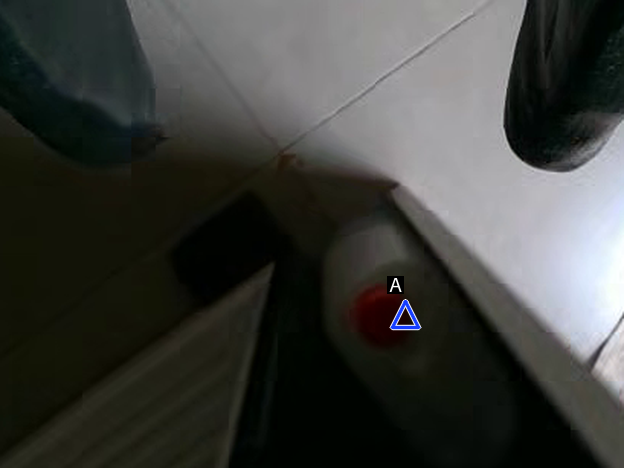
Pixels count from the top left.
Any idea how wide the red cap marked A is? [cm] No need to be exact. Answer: 4 centimeters
